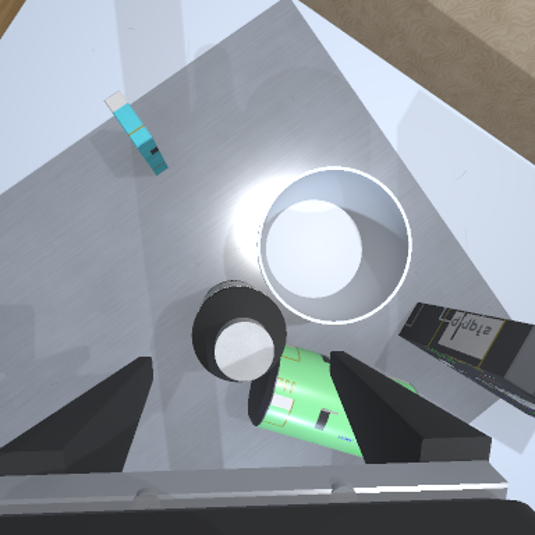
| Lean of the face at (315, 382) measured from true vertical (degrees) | 56 |
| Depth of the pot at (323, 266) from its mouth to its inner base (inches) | 2.0 |
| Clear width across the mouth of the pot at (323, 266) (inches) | 4.3 |
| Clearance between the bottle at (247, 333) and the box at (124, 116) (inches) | 4.2 |
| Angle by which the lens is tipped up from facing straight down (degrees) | 9 |
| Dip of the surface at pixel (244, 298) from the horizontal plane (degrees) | 56 |
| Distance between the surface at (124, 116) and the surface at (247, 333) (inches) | 6.3 |
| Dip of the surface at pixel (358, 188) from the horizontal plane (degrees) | 80 |
